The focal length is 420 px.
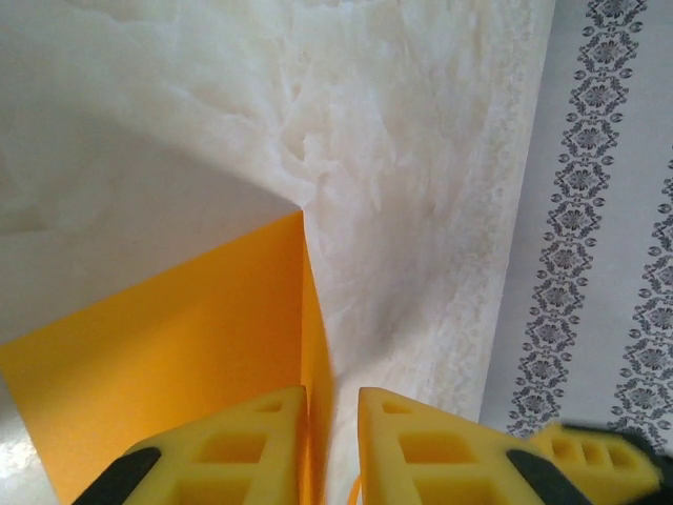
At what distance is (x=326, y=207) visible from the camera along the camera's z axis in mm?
166

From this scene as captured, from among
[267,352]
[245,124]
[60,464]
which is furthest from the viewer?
[267,352]

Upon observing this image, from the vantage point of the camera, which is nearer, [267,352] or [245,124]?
[245,124]

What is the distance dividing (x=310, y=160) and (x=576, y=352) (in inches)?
24.72

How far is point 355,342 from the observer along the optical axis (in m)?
0.212

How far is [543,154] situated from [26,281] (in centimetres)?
68.3

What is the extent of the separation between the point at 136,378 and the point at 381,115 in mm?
148

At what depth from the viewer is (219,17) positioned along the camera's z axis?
10.6 cm

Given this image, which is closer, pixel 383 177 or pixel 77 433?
pixel 77 433

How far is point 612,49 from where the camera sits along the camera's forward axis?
57.4 centimetres

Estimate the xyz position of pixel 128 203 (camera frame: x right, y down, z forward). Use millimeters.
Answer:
(-46, -12, 95)

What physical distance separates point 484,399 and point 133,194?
0.717 metres

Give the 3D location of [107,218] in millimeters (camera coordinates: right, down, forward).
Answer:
(-49, -8, 91)

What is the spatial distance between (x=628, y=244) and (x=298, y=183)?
61.0 centimetres

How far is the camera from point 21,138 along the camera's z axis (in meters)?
0.075

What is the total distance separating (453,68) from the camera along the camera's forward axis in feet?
0.859

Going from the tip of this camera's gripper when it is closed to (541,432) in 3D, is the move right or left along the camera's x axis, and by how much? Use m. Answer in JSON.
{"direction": "right", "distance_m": 0.099}

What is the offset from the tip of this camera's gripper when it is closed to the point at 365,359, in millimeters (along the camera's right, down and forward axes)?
(19, 22, 131)

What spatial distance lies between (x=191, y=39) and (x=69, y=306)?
0.069 meters

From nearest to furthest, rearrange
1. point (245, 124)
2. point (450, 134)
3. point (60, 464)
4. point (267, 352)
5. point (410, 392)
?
point (60, 464)
point (245, 124)
point (267, 352)
point (450, 134)
point (410, 392)

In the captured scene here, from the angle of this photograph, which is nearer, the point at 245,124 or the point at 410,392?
the point at 245,124

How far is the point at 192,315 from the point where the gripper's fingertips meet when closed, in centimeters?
4.9

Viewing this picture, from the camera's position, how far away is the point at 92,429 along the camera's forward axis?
96 mm

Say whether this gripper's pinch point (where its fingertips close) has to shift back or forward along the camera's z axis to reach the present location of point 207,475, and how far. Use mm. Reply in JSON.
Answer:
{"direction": "back", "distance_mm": 35}

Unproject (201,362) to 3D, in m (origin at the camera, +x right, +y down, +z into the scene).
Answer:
(-0.038, 0.032, 0.123)

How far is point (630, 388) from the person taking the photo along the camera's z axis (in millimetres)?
587

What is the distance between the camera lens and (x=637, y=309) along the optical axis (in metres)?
0.577
